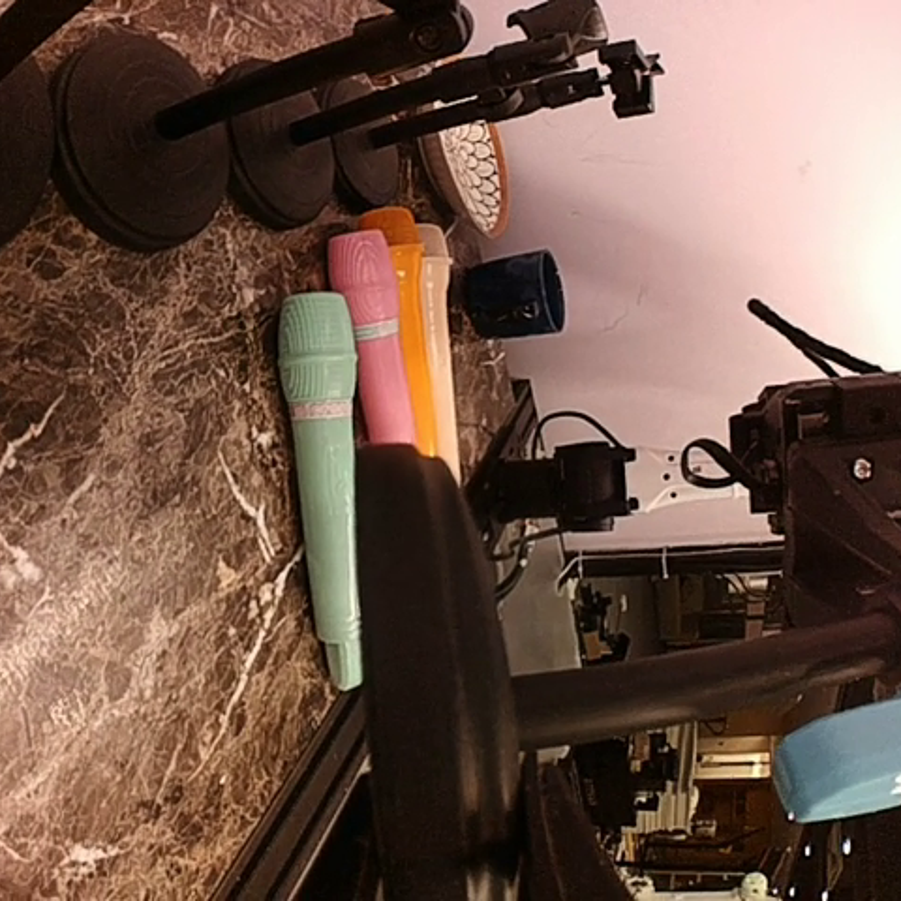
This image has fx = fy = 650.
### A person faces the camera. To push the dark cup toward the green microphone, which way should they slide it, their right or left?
Right.

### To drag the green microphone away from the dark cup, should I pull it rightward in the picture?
No.

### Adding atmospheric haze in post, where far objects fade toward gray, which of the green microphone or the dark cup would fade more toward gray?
The dark cup.

